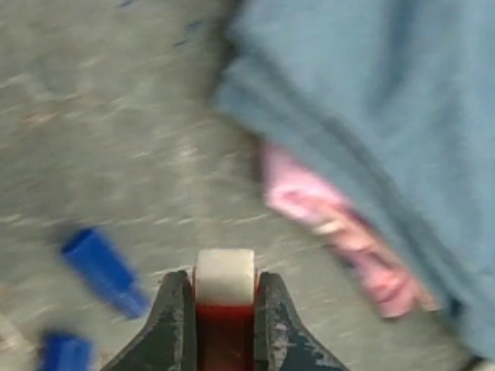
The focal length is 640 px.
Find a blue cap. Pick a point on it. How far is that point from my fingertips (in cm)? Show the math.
Where the fingertips would meet: pixel (229, 288), depth ≈ 14.9 cm
Blue cap: pixel (87, 251), depth ≈ 19.9 cm
Forward = object depth - fingertip depth = 19.9 - 14.9 = 5.0 cm
Right of the fingertips ≈ -4.5 cm
Down from the fingertips ≈ -0.5 cm
Distance = √(forward² + right² + down²) = √(5.0² + (-4.5)² + (-0.5)²) = 6.7 cm
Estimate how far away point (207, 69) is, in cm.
24.1
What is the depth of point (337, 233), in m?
0.26
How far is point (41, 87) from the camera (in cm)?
20.4
